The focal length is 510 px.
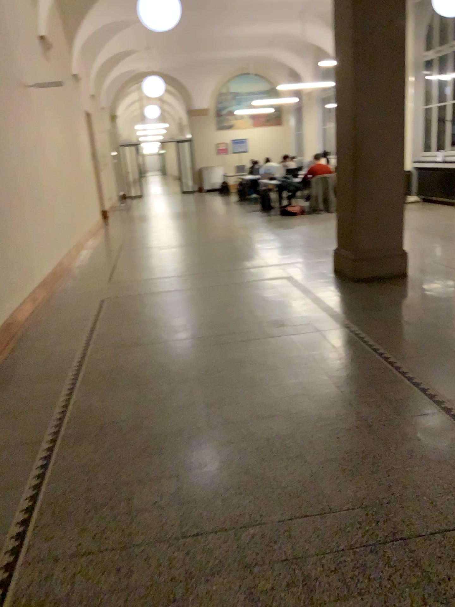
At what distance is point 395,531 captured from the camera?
1893mm

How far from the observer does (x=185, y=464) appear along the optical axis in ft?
7.89

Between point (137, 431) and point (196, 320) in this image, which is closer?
point (137, 431)

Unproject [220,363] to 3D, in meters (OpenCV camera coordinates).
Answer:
(-0.04, 0.46, 3.56)

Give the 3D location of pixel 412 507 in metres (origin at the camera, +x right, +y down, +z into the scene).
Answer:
(0.73, 0.83, 2.00)

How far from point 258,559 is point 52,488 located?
104 cm

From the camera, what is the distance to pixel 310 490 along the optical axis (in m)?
2.16

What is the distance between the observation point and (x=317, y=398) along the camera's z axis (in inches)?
116

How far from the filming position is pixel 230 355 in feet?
12.0

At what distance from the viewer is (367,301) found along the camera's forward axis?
4664 mm

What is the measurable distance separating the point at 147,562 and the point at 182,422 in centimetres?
100

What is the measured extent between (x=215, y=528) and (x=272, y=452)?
1.85 ft

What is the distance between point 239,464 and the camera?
238cm

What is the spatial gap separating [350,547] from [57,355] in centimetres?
278

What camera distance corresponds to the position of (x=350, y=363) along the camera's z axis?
11.2 feet

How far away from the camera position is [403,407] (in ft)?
9.08

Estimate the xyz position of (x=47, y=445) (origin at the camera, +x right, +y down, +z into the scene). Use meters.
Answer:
(-0.94, 0.78, 2.66)

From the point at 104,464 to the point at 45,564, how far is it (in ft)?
2.02

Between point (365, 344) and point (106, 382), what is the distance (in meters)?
1.84
